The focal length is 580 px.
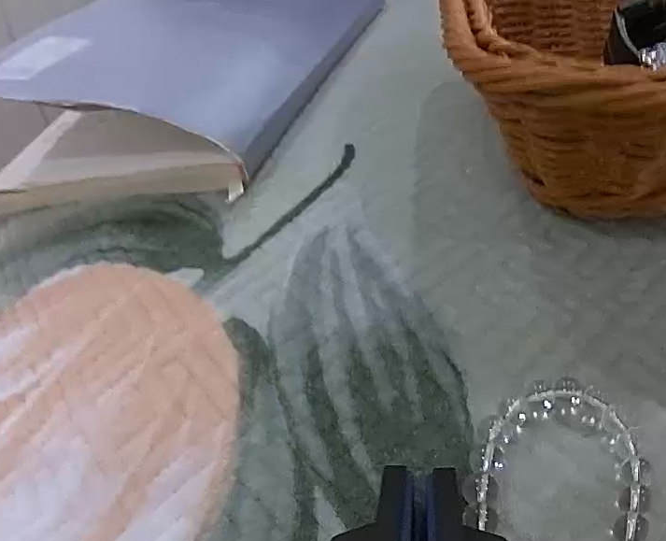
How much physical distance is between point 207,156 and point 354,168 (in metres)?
0.06

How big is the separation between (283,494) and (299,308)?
61mm

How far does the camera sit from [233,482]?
0.13 m

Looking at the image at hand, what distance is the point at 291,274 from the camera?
0.19 metres

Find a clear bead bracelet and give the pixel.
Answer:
(568,489)

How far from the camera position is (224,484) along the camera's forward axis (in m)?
0.13

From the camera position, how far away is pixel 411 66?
304 mm

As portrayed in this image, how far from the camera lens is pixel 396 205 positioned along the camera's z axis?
0.21 metres

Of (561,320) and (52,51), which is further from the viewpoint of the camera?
(52,51)

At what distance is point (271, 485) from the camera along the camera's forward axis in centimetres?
13.2

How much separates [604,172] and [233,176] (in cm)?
14.2

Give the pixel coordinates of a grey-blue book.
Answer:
[176,68]

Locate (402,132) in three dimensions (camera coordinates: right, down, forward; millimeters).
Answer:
(29, -61, 247)

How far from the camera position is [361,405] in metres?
0.14

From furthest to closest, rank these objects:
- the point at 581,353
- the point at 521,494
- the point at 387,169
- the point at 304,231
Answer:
the point at 387,169
the point at 304,231
the point at 581,353
the point at 521,494

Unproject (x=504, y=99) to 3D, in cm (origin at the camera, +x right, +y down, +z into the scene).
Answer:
(4.3, -4.5, 14.1)

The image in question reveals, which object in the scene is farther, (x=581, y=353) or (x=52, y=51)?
(x=52, y=51)

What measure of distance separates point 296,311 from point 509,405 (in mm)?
70

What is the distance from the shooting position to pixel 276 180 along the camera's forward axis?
0.24 m
